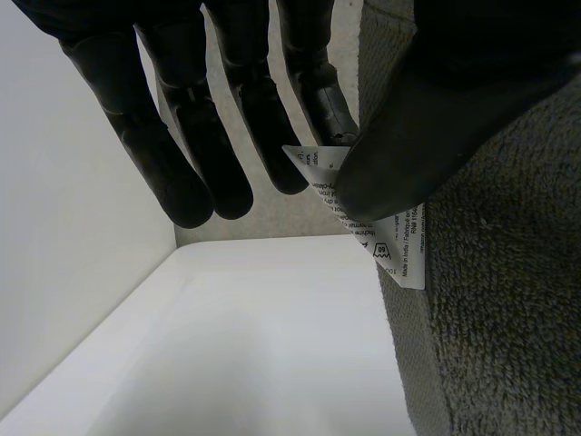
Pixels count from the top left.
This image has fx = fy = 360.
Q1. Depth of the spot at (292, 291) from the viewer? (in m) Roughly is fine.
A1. ~0.44m

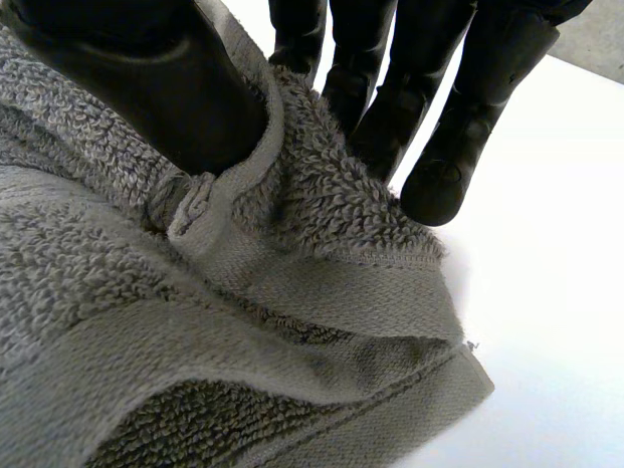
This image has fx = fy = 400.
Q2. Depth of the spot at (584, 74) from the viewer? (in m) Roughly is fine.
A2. ~0.53m

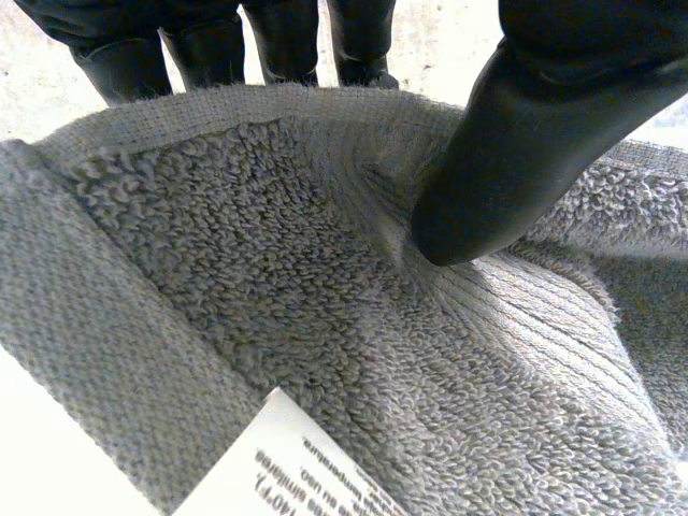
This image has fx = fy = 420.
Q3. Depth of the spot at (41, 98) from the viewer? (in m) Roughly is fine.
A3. ~0.45m

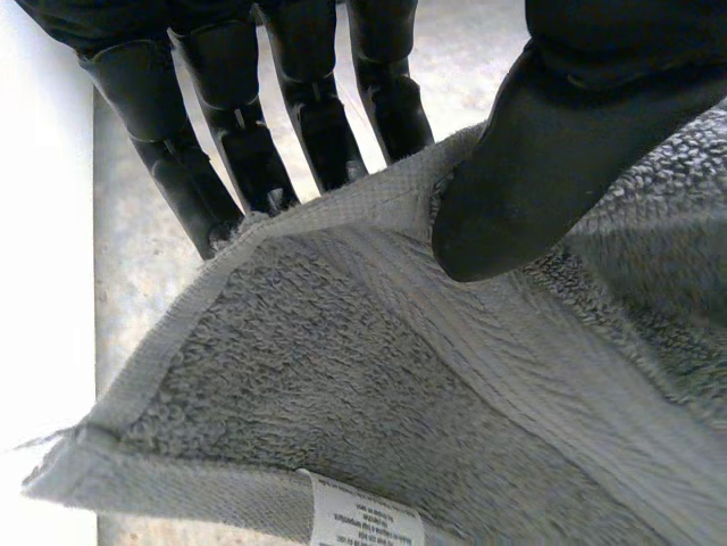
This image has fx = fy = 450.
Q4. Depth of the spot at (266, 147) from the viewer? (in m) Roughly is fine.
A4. ~0.73m

